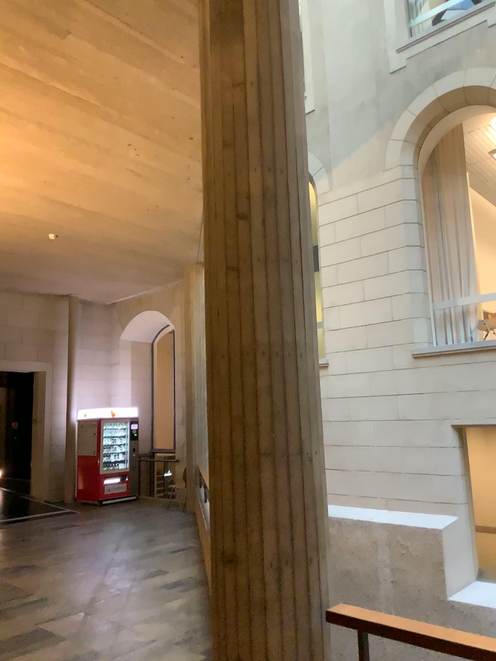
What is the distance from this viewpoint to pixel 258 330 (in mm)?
2400

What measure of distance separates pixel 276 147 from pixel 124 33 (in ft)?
8.53

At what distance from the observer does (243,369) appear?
2.40m

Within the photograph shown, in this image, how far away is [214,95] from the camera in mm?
2680

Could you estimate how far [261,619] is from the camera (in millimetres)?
2207

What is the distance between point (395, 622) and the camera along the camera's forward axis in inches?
79.6

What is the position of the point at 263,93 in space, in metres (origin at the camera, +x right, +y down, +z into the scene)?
(0.08, -1.10, 2.62)

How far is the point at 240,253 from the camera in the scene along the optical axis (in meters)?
2.50

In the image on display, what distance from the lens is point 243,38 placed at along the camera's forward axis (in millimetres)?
2662

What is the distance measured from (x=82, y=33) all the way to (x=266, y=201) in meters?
2.85

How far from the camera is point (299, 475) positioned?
2.32 meters

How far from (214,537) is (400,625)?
818 millimetres

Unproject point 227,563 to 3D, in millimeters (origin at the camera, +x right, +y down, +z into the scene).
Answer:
(-83, 1017, 2332)

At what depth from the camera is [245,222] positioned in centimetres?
251

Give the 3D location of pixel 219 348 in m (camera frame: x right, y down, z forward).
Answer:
(-0.12, 0.11, 2.45)

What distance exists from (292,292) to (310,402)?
1.64ft

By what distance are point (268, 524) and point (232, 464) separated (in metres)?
0.29
